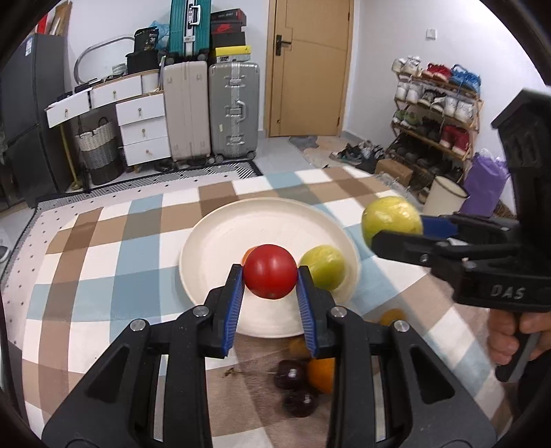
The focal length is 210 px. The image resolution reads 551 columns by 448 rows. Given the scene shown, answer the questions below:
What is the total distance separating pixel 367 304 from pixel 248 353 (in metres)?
0.169

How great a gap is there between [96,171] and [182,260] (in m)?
1.893

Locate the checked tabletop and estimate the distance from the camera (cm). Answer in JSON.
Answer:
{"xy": [103, 262], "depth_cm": 27.0}

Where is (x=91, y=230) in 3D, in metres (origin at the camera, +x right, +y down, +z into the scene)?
(-0.368, 0.029, 0.323)

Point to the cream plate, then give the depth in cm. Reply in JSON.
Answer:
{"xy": [220, 241], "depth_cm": 32.3}

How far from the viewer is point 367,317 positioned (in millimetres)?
234

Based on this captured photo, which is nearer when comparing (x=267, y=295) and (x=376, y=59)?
(x=267, y=295)

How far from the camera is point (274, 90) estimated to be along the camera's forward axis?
2.263 meters

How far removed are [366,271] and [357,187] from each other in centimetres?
26.9

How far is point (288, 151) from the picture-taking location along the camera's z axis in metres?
2.200

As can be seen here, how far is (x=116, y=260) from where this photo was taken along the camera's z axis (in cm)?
27.8

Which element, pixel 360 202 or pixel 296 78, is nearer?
pixel 360 202

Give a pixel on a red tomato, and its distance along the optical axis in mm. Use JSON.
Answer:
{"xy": [270, 271], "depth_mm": 114}

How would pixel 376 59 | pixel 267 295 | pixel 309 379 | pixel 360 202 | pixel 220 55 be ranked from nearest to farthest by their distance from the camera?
1. pixel 267 295
2. pixel 309 379
3. pixel 360 202
4. pixel 220 55
5. pixel 376 59

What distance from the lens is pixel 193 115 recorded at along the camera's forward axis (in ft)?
4.786

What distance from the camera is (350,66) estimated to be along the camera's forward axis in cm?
228.2

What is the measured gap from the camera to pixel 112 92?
41.52 inches

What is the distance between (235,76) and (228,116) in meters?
0.347

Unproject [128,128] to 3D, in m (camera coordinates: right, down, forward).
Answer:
(-1.132, -0.701, 1.312)

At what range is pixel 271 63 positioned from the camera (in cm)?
202.3
